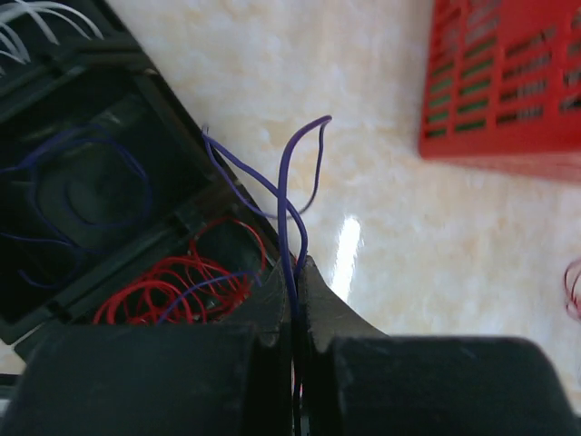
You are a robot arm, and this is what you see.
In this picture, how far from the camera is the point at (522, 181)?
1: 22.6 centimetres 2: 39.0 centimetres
2

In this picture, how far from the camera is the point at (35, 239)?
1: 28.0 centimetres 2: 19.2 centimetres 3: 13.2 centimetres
1

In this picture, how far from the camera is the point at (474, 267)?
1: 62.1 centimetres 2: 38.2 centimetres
2

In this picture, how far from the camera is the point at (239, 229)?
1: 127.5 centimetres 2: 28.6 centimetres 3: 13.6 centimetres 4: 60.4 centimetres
2

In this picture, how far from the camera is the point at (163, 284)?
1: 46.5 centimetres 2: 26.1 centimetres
2

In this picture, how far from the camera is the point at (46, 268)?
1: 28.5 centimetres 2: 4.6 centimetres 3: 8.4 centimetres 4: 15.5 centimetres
1

